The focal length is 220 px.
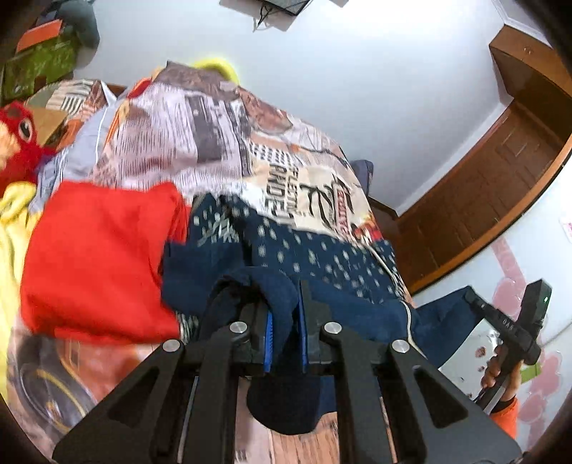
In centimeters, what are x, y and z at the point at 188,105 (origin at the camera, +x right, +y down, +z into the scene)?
(-20.0, -25.5, 36.0)

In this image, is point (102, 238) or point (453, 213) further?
point (453, 213)

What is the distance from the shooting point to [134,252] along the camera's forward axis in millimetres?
208

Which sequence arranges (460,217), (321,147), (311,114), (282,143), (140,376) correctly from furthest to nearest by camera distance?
(460,217)
(311,114)
(321,147)
(282,143)
(140,376)

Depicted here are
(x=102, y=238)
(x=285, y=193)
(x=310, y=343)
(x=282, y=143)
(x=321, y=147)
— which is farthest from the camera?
(x=321, y=147)

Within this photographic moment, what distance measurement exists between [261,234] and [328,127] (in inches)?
52.27

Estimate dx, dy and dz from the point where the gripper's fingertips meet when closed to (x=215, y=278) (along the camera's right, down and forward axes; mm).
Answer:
(-78, 18, 99)

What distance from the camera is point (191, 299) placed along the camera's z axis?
0.200 meters

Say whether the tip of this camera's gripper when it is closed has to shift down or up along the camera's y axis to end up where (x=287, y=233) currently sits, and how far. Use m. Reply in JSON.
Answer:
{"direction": "up", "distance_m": 0.031}

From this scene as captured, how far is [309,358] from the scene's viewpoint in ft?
0.220

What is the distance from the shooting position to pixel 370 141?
1465mm

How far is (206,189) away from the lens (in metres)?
0.400

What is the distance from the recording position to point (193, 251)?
224 mm

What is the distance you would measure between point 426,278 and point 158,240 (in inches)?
55.12

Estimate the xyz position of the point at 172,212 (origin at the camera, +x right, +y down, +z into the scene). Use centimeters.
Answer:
(-13.8, -2.2, 24.1)

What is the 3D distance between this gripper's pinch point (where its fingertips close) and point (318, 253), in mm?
201

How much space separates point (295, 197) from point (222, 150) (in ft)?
0.606

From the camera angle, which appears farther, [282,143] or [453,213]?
[453,213]

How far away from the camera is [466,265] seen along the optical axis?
94.0 centimetres

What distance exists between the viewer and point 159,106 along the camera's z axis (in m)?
0.305

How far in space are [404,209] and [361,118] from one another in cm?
120.6

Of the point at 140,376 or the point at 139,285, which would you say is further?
the point at 139,285

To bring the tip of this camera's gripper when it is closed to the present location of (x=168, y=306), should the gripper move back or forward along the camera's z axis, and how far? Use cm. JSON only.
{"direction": "forward", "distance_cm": 5.8}

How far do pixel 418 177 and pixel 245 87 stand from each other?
67.87 inches

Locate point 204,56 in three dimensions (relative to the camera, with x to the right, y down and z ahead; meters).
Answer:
(-0.453, -0.959, 0.862)

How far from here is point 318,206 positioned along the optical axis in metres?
0.492

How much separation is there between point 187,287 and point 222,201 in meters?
0.150
